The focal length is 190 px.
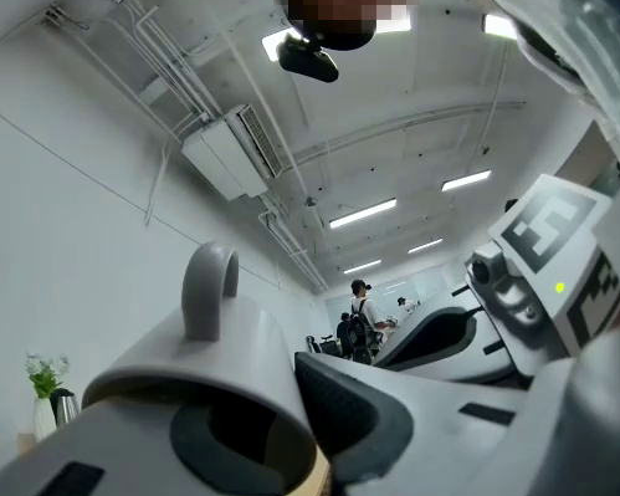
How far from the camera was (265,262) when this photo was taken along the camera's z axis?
314.3 centimetres

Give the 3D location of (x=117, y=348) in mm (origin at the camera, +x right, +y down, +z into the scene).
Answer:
(-1008, 527, 597)

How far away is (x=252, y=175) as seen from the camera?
6.479 feet

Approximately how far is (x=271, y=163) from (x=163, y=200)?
3.893ft

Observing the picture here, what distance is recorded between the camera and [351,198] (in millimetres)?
3896

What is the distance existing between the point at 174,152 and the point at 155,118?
44.8cm

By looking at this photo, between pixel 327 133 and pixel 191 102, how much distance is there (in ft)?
5.450

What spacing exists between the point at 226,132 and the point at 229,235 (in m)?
1.242

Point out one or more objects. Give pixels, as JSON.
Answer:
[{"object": "cup", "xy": [215, 351]}]

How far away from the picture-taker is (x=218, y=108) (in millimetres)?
1454

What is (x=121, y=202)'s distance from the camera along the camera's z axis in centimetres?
89.6

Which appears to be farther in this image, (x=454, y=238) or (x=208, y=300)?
(x=454, y=238)

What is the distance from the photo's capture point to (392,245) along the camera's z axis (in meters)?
5.993

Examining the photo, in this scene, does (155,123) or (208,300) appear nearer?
(208,300)

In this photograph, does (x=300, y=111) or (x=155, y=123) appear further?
(x=300, y=111)

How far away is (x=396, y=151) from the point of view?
3.055 meters

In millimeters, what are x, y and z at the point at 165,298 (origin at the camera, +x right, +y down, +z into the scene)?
(-1010, 351, 1056)

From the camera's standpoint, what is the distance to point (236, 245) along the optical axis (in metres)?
2.374
